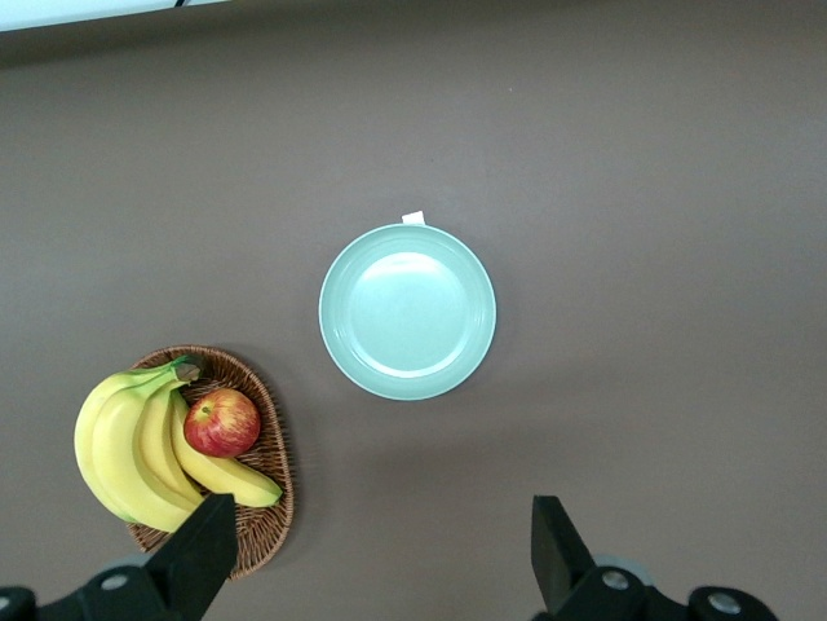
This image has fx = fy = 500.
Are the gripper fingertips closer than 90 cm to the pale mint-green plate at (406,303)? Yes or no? yes
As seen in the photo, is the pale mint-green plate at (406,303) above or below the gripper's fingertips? Above.
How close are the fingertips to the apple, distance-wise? Roughly 41.9 cm.
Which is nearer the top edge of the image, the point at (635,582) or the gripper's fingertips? The gripper's fingertips.
